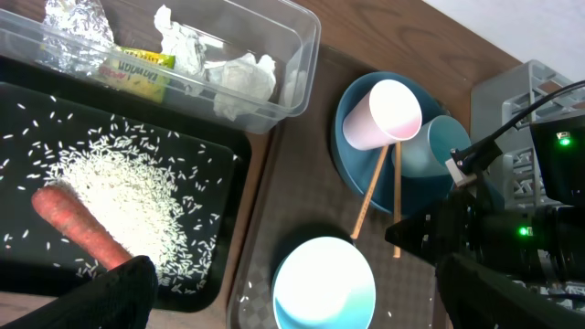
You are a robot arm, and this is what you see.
The lateral shift required before the jaws line up with the chopstick at (377, 174) is 10.8cm right.
The lateral shift required before the jaws line up with the pink cup is 10.5cm right.
The lateral shift required before the jaws line up with the brown tray at (307, 205) is 1.7cm right.
The lateral shift required before the jaws line up with the black tray at (29, 82) is 26.4cm left.
Moving straight along its axis, the tool tip reaches the level of the black tray at (29, 82) after 22.8cm.
To point right at the black tray at (29, 82), the image-frame shift for the gripper is up.
